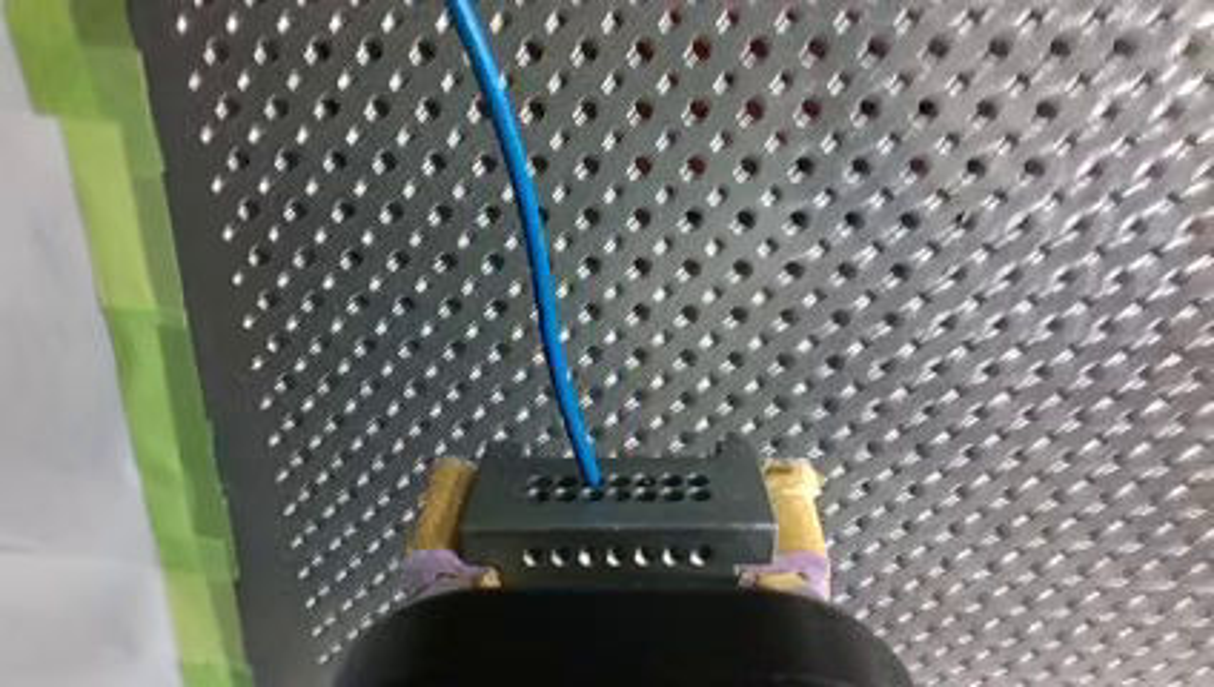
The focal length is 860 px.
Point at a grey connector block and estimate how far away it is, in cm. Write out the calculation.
Location: (659, 528)
Opposite edges: (461, 518), (770, 510)
Apparent size = sqrt((770 - 461)**2 + (518 - 510)**2) = 309 px
Physical size ~ 4.0 cm
Depth = focal length * physical size / apparent size = 860 * 4.0 / 309 = 11.1 cm
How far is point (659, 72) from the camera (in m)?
0.306
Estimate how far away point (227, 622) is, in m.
0.467
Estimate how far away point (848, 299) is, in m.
0.341
